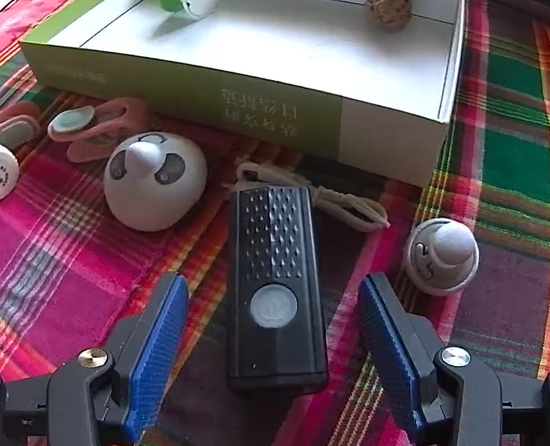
Next: depth of the surface at column 391, row 79 minus depth of the surface at column 194, row 75. Answer in cm. Roughly is fine.
4cm

Looking at this photo, is the surface at column 492, row 55 or the surface at column 288, row 414 farther from where the picture was taken?
the surface at column 492, row 55

which is deeper the surface at column 86, row 43 or the surface at column 45, row 57
the surface at column 86, row 43

Work out how far the surface at column 285, row 415 is from the camera's viewpoint. Answer in cm. Roughly is fine.
11cm

how far is the surface at column 285, row 415 from the surface at column 45, row 57 in real life
Answer in cm. Roughly is fine.
22cm

